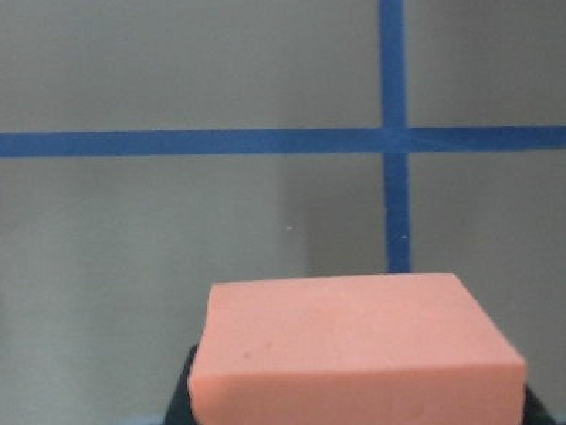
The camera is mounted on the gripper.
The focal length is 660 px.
Find the depth of the orange block near (359, 405). Give it in m. Tell me briefly.
I'd estimate 0.115 m.
Find the depth of the surface at (545, 292). Give it in m. Tell me briefly.
I'd estimate 0.261 m.
Find the depth of the surface at (68, 305). Give it in m. Tell me briefly.
I'd estimate 0.268 m.
Find the depth of the surface at (46, 194). Give it in m. Tell me briefly.
I'd estimate 0.265 m.
Find the depth of the surface at (102, 119). Give it in m. Tell me briefly.
I'd estimate 0.263 m.
Find the depth of the surface at (214, 306). Give it in m. Tell me briefly.
I'd estimate 0.148 m.
